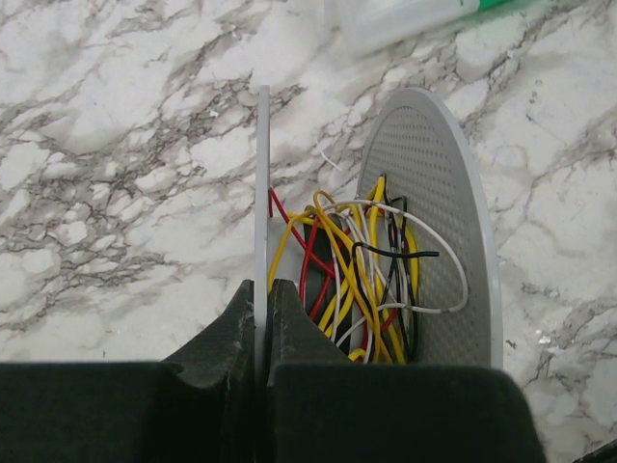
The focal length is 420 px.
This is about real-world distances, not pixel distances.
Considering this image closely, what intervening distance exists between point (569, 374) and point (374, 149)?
25.4 cm

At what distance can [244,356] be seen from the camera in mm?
81

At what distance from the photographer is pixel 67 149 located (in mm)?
402

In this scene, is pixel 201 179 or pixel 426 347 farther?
pixel 201 179

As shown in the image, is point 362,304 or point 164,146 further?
point 164,146

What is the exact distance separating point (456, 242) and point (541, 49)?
1.126 ft

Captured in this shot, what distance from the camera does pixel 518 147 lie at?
370mm

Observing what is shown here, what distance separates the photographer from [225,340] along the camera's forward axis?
0.09 meters

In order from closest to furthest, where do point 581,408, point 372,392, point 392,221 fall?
point 372,392, point 392,221, point 581,408

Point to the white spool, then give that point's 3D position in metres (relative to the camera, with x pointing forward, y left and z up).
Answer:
[431, 222], at (0.155, -0.045, 0.003)

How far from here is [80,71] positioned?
420 millimetres

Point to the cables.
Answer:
(350, 281)

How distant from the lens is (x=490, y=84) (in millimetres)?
384

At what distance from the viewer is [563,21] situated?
392mm

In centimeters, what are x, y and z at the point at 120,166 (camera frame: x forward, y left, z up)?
(39.4, 18.1, 6.3)

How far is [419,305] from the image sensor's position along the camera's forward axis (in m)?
0.16

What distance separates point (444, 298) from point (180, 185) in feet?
0.99

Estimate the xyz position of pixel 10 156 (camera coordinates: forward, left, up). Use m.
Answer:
(0.405, 0.301, 0.075)

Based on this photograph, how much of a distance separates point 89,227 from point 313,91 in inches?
9.76
